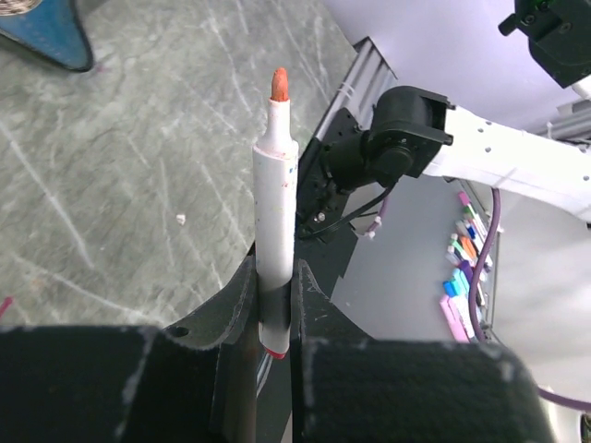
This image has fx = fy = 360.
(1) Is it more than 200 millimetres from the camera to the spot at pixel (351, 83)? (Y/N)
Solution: Y
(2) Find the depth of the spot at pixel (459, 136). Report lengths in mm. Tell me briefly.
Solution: Roughly 347 millimetres.
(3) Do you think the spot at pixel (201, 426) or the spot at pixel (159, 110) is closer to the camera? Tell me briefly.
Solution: The spot at pixel (201, 426).
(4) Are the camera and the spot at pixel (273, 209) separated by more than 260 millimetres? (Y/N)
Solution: N
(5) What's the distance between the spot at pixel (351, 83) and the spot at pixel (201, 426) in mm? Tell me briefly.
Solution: 557 millimetres
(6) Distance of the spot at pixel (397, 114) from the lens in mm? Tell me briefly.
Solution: Maybe 352 millimetres.
